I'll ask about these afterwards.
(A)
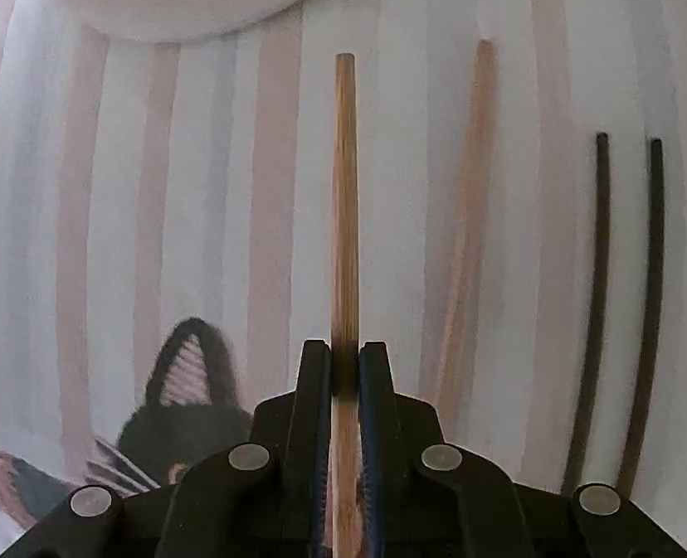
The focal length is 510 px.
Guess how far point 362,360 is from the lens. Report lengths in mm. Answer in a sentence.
It's roughly 108 millimetres from the lens.
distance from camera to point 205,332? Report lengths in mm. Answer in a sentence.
I'd say 168 millimetres.
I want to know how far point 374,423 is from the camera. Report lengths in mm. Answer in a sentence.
I'd estimate 88 millimetres.
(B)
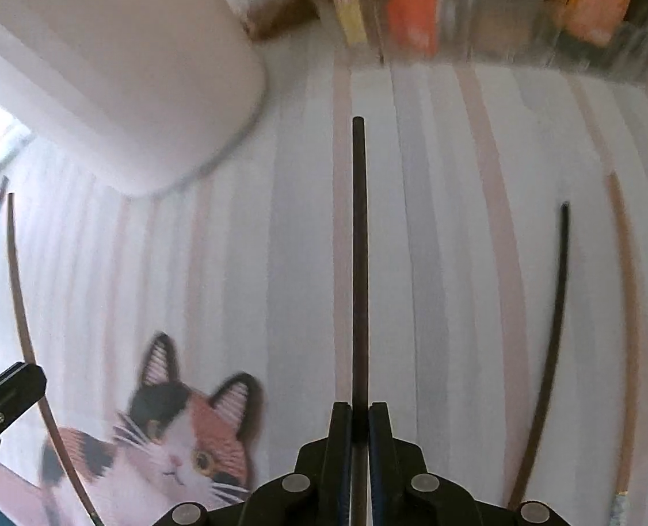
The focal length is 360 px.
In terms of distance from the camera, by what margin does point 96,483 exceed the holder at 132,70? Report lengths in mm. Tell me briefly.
Roughly 65 millimetres farther from the camera.
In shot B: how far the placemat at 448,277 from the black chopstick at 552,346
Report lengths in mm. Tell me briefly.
Around 73 millimetres.
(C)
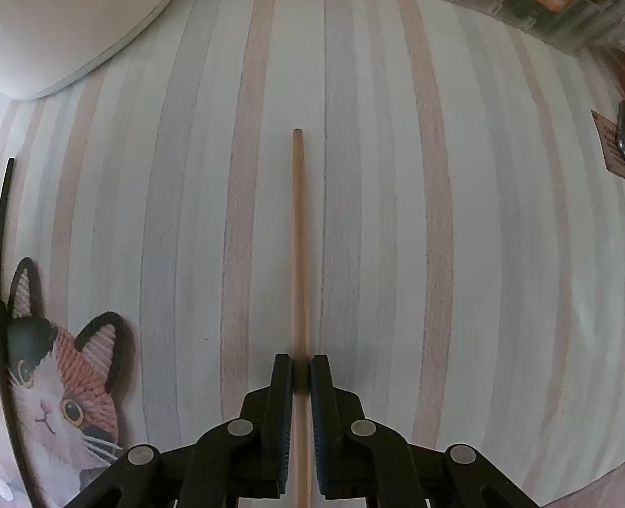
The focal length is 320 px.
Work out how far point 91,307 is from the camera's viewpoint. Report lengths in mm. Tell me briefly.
About 119 millimetres.
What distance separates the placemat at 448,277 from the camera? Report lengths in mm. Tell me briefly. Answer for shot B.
Approximately 189 millimetres.
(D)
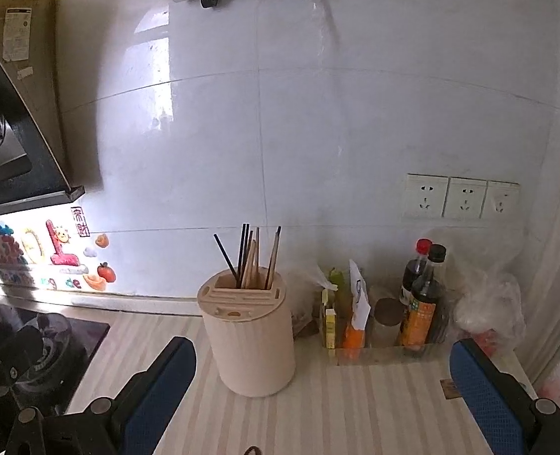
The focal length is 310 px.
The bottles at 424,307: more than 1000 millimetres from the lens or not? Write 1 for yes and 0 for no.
0
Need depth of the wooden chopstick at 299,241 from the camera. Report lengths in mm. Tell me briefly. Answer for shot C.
Somewhere near 124 millimetres.
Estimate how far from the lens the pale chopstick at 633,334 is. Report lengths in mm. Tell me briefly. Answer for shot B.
Depth: 150 millimetres.
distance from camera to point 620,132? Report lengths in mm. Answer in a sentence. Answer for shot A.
Point 620,132 sits about 153 millimetres away.
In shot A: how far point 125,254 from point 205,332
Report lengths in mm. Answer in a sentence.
I get 41 millimetres.
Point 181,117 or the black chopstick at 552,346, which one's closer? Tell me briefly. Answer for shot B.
The black chopstick at 552,346.
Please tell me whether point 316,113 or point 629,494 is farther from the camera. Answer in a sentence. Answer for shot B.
Point 316,113 is farther.
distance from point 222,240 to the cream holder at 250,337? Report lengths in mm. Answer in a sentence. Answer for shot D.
I get 201 millimetres.
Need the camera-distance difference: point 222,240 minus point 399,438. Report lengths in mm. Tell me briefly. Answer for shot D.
176 millimetres more distance.
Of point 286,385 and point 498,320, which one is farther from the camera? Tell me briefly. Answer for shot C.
Point 498,320, by depth.
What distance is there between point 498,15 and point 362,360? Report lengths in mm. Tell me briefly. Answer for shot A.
Somewhere around 127 millimetres.
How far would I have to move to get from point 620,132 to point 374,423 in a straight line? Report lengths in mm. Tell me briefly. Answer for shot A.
About 135 millimetres.
